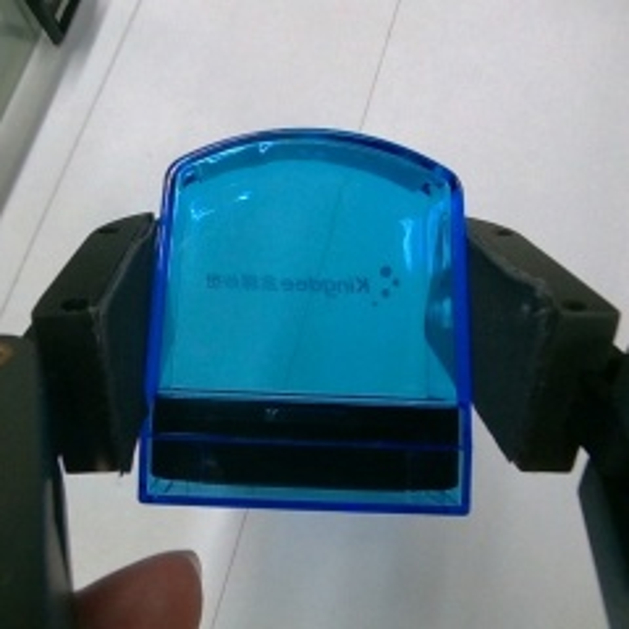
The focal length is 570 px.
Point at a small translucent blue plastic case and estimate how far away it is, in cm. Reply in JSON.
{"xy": [310, 362], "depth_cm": 8.6}
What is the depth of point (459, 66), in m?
0.20
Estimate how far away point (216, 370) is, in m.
0.09
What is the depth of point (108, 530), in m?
0.16
